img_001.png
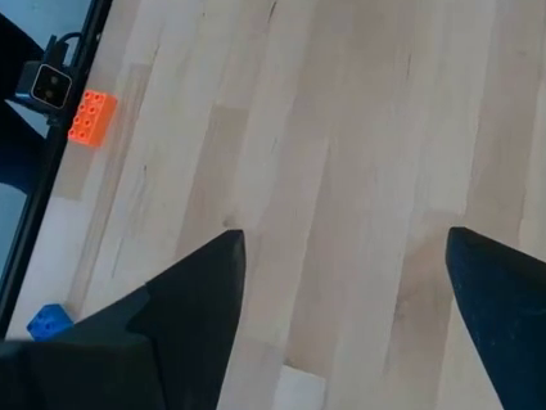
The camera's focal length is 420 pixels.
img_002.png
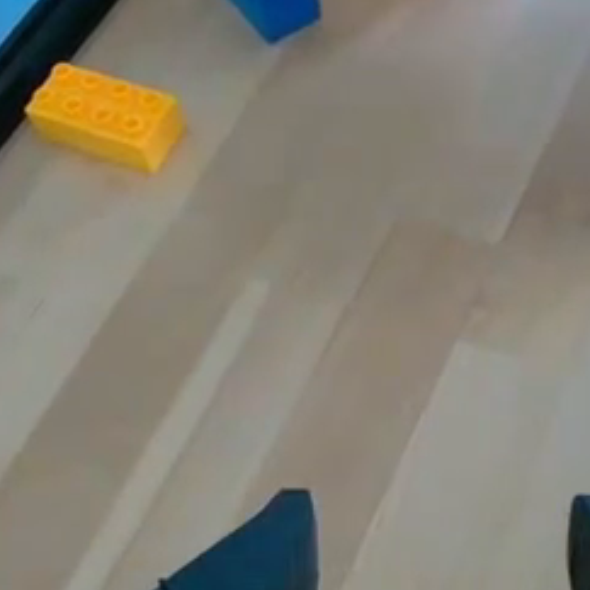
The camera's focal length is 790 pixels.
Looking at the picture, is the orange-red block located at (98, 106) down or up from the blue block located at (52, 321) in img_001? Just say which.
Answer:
up
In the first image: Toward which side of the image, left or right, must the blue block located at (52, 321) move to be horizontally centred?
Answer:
right
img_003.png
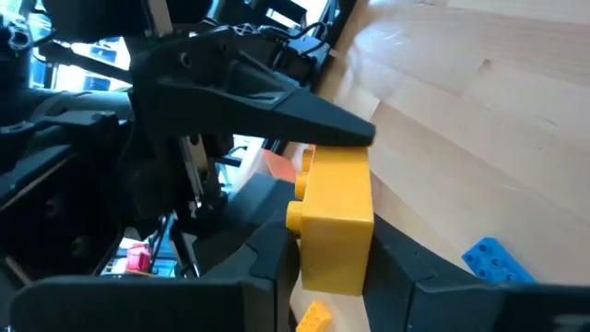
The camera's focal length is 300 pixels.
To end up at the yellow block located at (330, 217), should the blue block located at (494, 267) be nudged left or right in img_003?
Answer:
left
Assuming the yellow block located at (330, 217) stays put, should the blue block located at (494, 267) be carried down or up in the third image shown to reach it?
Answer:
up
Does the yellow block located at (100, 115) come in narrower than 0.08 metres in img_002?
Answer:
yes
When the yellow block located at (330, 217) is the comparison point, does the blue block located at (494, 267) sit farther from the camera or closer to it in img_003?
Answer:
farther
